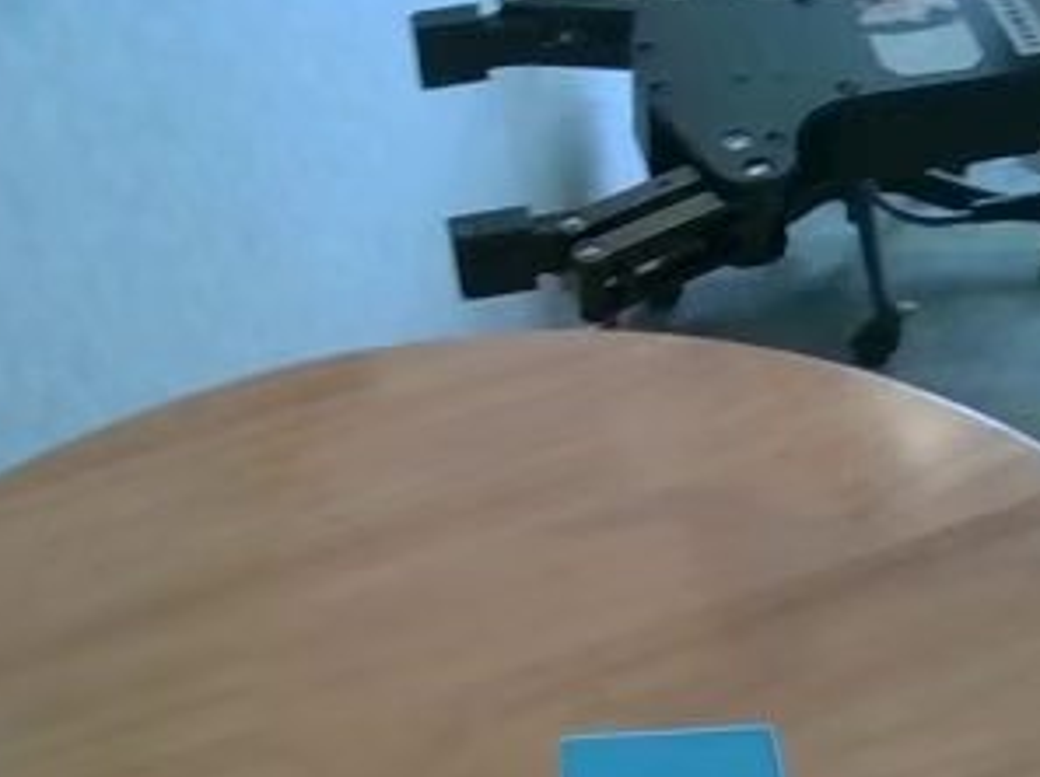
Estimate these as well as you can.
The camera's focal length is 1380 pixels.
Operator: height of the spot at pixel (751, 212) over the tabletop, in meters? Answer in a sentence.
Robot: Its height is 0.180 m.
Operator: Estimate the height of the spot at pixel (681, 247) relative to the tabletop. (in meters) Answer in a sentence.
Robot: Its height is 0.178 m.
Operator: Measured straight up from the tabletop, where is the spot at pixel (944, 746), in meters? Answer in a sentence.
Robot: It's 0.000 m up.
